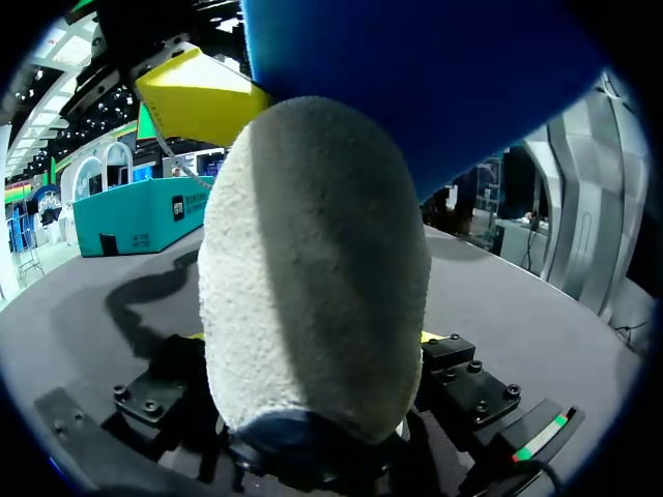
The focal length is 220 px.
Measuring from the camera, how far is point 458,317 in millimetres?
166

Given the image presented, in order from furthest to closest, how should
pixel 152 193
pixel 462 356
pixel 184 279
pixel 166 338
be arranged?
pixel 152 193 → pixel 184 279 → pixel 166 338 → pixel 462 356

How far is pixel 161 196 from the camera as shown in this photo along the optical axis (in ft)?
1.090

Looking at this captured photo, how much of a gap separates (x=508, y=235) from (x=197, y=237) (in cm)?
131.7

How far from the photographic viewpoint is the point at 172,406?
40mm

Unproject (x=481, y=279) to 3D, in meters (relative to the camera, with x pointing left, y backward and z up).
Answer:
(-0.209, -0.233, -0.043)

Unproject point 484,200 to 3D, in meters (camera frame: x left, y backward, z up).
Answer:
(-1.690, -1.804, 0.487)

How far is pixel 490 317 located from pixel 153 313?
330 mm

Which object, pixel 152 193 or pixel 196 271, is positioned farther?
pixel 152 193

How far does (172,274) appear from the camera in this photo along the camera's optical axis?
9.91 inches

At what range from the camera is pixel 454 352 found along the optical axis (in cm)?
6.5

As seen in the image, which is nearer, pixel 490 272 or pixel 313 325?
pixel 313 325

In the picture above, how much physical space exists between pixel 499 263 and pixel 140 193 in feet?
2.123

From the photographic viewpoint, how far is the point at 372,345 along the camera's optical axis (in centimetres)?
4.5

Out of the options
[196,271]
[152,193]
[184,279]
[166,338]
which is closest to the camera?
[166,338]

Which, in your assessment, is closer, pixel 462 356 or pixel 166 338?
pixel 462 356

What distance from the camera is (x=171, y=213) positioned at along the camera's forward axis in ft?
1.244

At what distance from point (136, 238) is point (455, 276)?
0.544 metres

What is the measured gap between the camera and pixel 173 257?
31.7cm

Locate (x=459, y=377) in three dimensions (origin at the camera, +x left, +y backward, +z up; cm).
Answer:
(-4.7, -5.5, -4.5)

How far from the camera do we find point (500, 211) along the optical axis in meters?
1.502

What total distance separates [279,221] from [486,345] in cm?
17.9

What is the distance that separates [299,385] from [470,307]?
0.208m
